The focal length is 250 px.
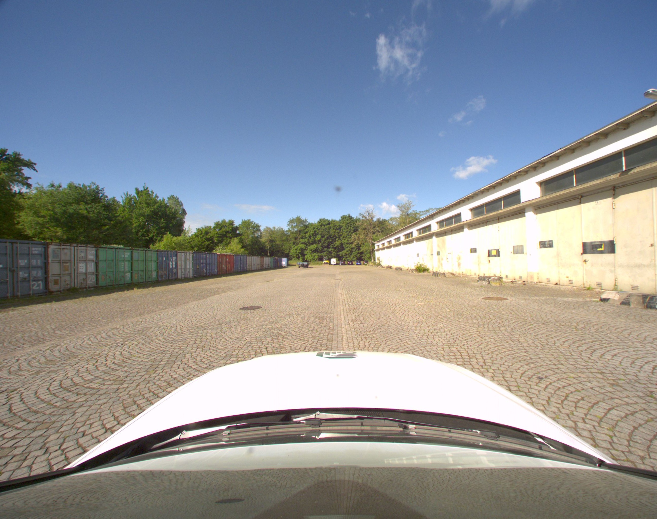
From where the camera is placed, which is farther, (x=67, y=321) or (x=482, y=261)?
(x=482, y=261)

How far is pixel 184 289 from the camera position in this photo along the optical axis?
15181mm

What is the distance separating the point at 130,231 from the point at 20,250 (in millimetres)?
30507

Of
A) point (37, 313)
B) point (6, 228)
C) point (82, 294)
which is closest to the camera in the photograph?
point (37, 313)

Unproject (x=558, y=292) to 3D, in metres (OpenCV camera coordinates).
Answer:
(7.99, 1.22, 8.71)

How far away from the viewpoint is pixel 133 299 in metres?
11.2

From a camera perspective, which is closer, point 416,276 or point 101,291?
point 101,291

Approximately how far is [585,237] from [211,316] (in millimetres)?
13856

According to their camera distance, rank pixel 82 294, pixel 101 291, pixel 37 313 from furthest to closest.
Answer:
pixel 101 291 → pixel 82 294 → pixel 37 313

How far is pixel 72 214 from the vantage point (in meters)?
30.6

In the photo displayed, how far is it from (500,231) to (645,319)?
10.6 meters

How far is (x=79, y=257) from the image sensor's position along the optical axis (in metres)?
13.3

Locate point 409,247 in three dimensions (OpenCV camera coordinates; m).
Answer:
(10.18, -1.43, 32.54)

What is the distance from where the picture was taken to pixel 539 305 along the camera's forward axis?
681cm

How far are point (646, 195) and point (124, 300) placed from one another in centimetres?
1948

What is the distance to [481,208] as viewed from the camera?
16.5 metres

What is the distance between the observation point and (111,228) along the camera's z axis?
113ft

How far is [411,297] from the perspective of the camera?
9338 mm

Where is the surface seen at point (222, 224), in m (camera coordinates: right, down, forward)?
(-31.88, -9.54, 71.08)

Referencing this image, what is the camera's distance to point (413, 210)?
71.1 m

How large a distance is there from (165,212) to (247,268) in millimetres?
20833

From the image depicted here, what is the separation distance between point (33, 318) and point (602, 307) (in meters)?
15.9

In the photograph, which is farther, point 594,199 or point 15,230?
point 15,230
